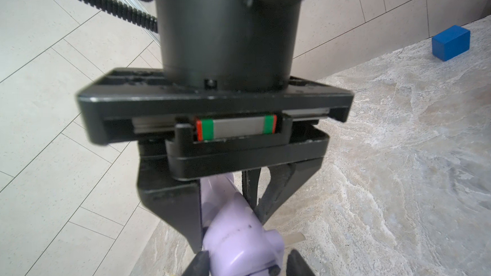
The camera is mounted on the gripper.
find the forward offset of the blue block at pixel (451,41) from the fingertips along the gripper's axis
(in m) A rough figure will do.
Along the gripper's pointing direction, the blue block at pixel (451,41) lies ahead of the fingertips by 0.25 m.
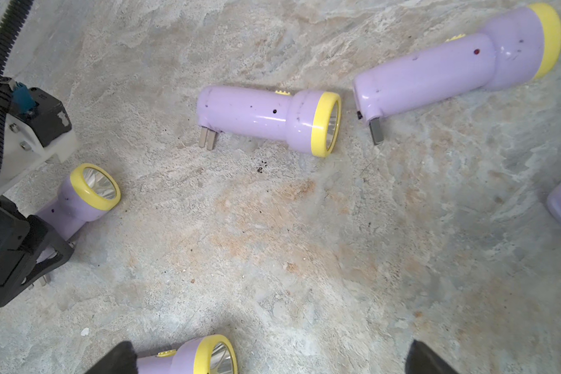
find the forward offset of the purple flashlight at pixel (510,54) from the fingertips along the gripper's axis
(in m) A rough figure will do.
Along the gripper's pointing direction, the purple flashlight at pixel (510,54) lies ahead of the fingertips by 0.14 m.
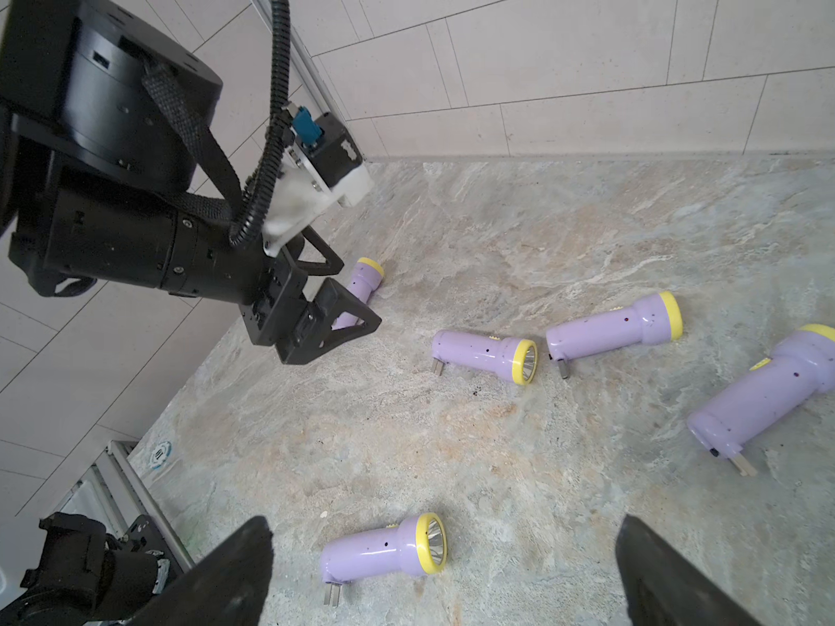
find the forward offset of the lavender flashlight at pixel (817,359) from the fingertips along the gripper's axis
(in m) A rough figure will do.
Along the gripper's pointing direction, the lavender flashlight at pixel (817,359) lies ahead of the fingertips by 0.17 m.
